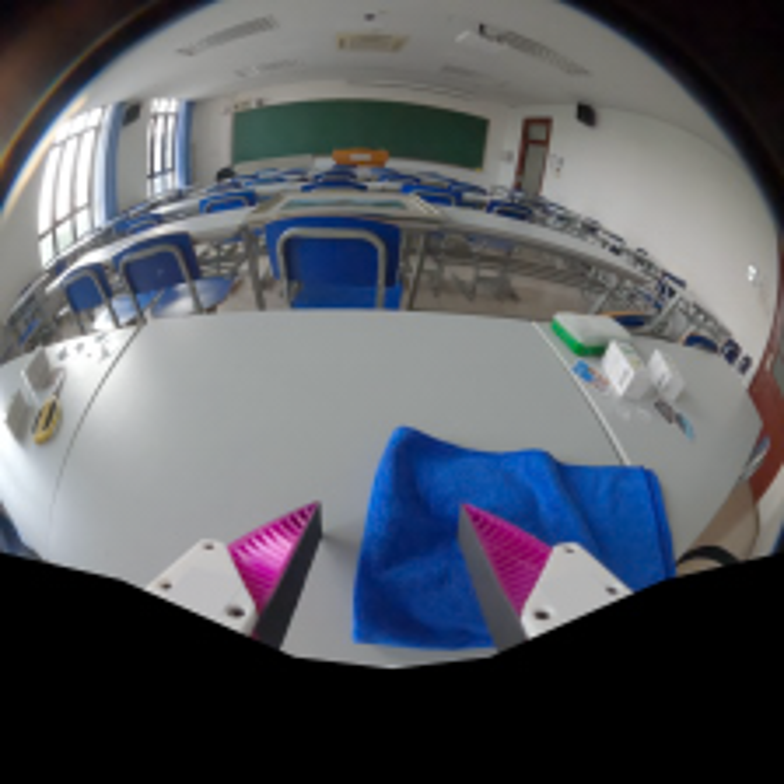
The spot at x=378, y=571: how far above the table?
approximately 1.9 centimeters

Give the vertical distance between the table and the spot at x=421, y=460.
approximately 1.7 centimeters

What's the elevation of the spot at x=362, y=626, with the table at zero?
approximately 1.9 centimeters

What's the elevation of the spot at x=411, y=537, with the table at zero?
approximately 2.0 centimeters

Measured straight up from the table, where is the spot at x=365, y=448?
approximately 0.0 centimeters

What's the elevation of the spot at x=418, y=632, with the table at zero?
approximately 1.7 centimeters

